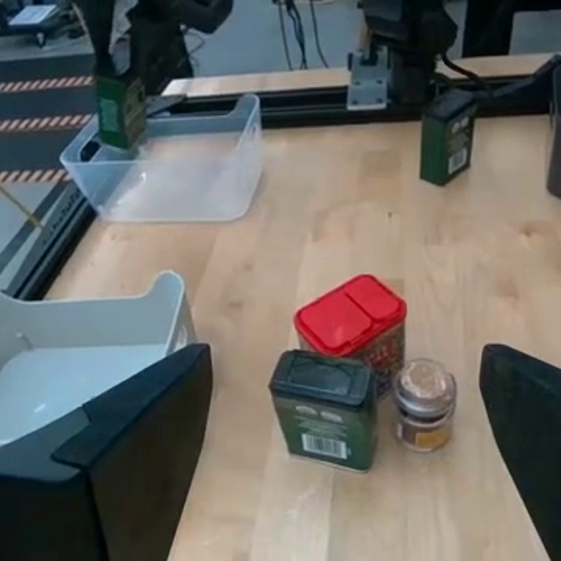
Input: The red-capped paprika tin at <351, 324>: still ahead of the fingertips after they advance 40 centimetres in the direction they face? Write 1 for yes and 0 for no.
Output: 0
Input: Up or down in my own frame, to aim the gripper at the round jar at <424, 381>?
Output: Down
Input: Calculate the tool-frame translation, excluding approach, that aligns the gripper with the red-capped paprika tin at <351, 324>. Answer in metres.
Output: Right by 0.022 metres, down by 0.075 metres
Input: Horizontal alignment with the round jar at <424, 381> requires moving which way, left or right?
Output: Right
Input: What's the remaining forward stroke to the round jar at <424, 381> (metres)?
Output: 0.170 metres
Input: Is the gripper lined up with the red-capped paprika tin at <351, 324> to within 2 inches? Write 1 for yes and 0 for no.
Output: 0
